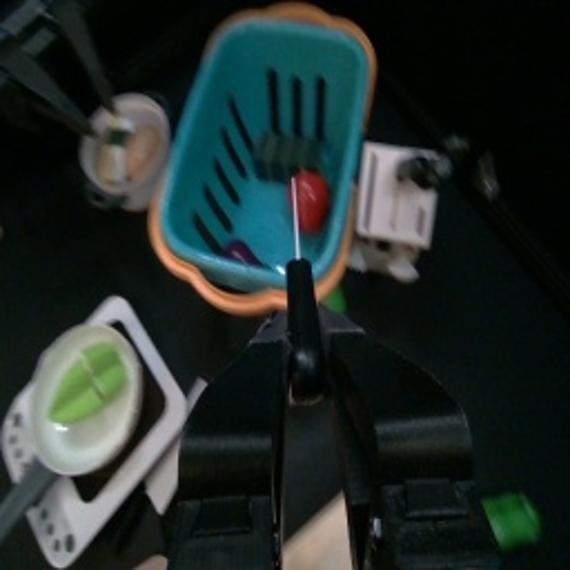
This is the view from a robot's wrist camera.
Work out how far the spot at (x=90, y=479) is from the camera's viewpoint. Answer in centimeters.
I'd say 37 cm.
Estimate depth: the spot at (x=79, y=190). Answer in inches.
Its depth is about 21 in.
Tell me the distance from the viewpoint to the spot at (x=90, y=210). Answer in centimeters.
Roughly 51 cm.
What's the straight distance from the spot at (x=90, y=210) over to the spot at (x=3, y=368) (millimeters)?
Straight line: 189 mm.
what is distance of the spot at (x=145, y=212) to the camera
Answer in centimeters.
The depth is 50 cm.
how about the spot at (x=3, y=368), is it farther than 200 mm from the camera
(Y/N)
Y
